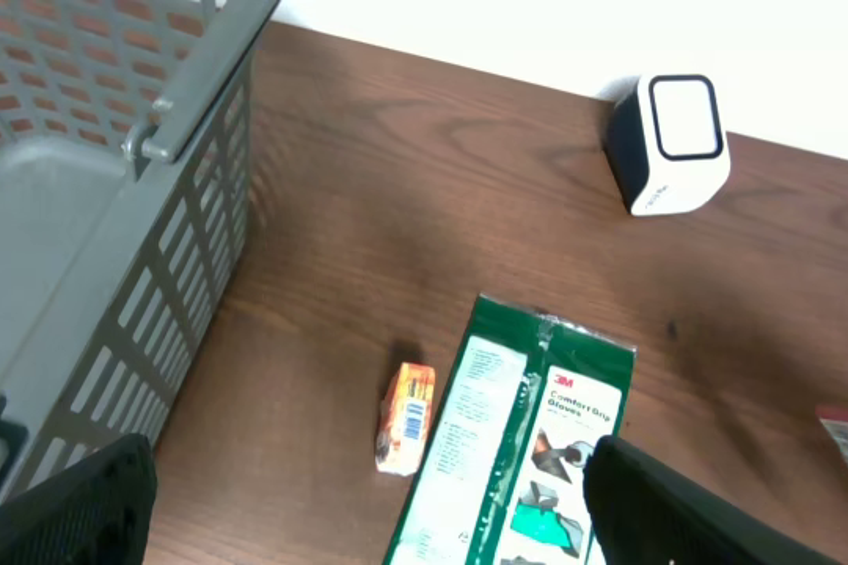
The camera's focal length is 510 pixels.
Compared with the fingertips, the package @ (405, 408) sits off to the side by 1 in right.
The along-axis distance from the fingertips to the package @ (405, 408) works out to 8 in.
